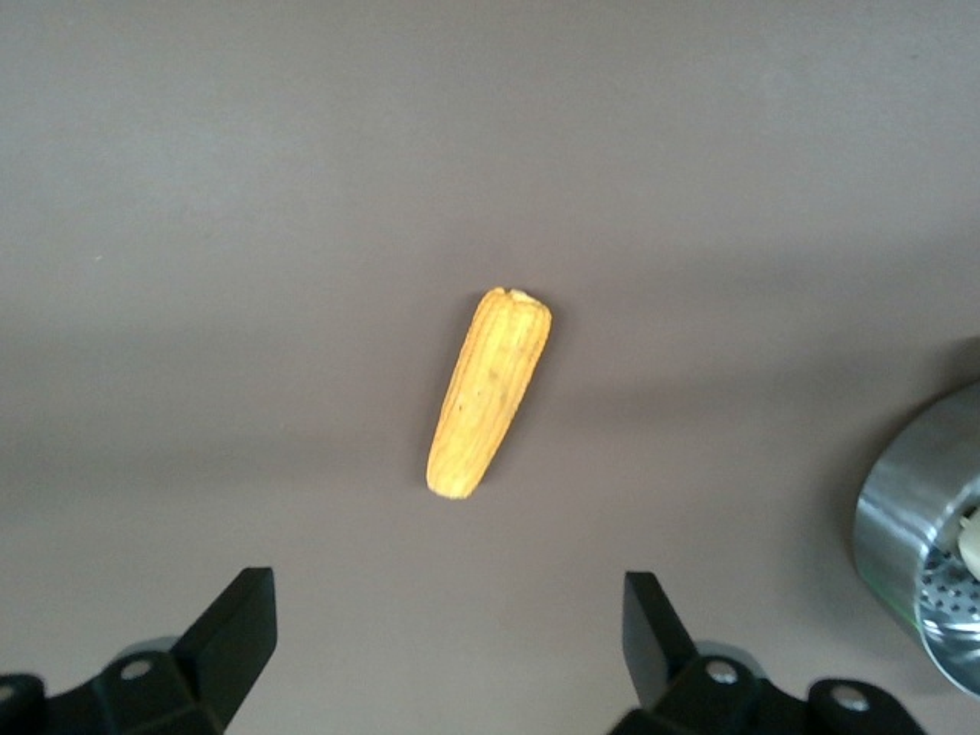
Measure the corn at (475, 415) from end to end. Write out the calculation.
Real span ≈ 15.6 cm
Edge pixels: (445, 497), (523, 292)
Apparent span = √((523 − 445)² + (497 − 292)²) = 219 px
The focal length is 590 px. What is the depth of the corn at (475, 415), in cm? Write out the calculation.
Depth = focal length × real span / apparent span = 590 × 15.6 / 219 = 42.0 cm
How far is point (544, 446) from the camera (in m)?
0.454
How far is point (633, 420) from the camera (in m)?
0.447
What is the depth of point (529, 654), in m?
0.512
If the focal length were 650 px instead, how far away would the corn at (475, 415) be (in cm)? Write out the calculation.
Depth = focal length × real span / apparent span = 650 × 15.6 / 219 = 46.3 cm
